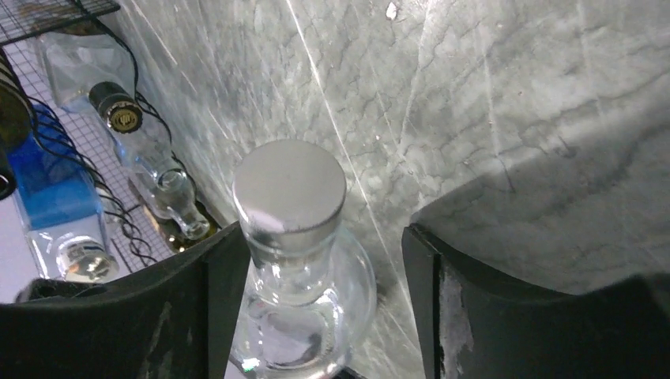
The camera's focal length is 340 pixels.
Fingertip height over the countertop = 28 millimetres
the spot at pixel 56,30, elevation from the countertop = 55 millimetres
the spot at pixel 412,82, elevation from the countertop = 0 millimetres
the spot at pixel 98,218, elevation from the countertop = 117 millimetres
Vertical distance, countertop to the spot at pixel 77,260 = 144 millimetres
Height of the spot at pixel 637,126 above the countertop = 0 millimetres
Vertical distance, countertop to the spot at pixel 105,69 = 38 millimetres
